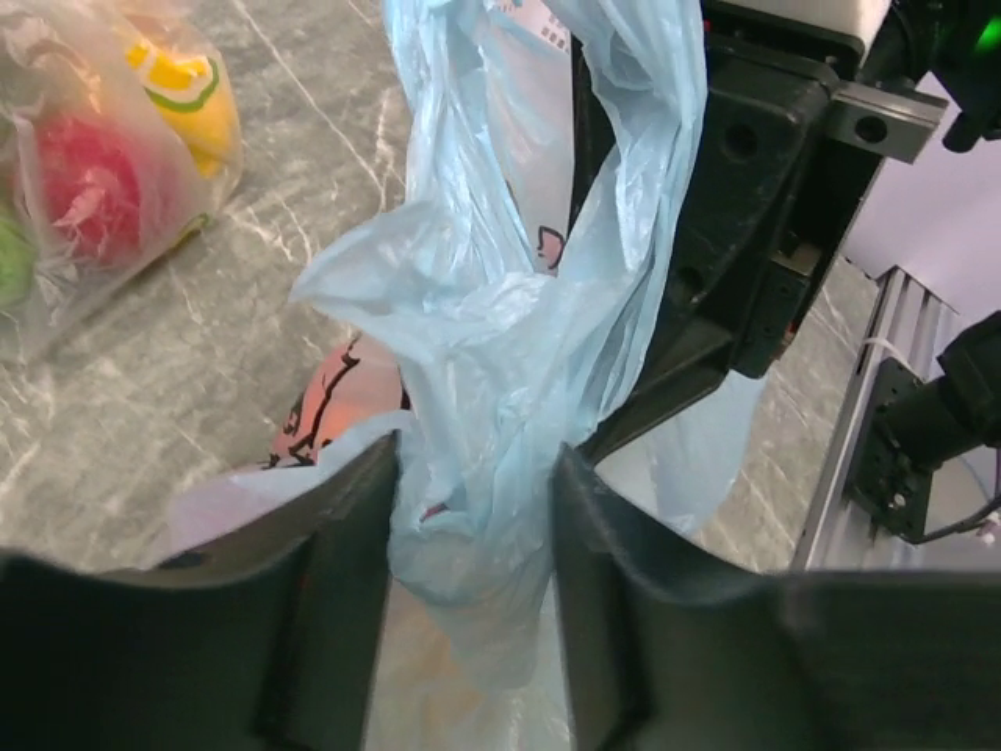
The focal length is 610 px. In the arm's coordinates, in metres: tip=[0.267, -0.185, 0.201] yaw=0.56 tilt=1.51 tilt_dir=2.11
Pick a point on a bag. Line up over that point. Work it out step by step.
Bag: pixel (501, 313)
Where the gripper would land: (474, 452)
Error right in the image ~ -0.005 m, ignoring height (the point only appears right of the landing spot because of the viewpoint)
Error up in the image ~ 0.017 m
Image right, in the arm's axes = (cos(yaw), sin(yaw)) = (cos(0.56), sin(0.56)) = (0.847, 0.531)
Image up, in the arm's axes = (-sin(yaw), cos(yaw)) = (-0.531, 0.847)
Move = error right * image right + error up * image up = -0.005 * (0.847, 0.531) + 0.017 * (-0.531, 0.847) = (-0.013, 0.012) m
Target = tip + move = (0.267, -0.185) + (-0.013, 0.012) = (0.254, -0.173) m
Distance to move = sqrt((-0.013)**2 + 0.012**2) = 0.018 m
Lined up to begin with (within 0.02 m)? 0.018 < 0.02, so yes
